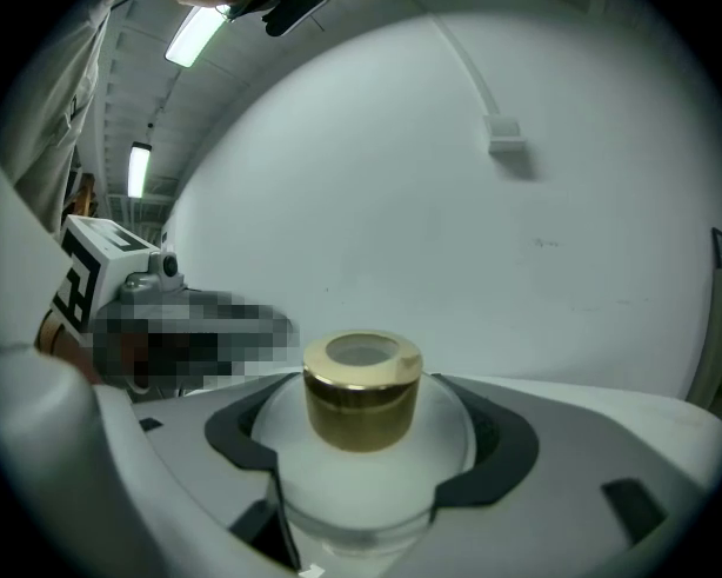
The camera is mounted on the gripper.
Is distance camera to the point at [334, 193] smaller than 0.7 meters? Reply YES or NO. YES
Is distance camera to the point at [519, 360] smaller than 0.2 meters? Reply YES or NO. NO
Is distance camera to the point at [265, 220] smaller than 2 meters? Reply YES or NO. YES
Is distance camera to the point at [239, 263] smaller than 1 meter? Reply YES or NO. YES
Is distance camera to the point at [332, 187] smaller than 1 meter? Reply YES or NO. YES
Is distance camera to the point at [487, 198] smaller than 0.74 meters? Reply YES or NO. YES
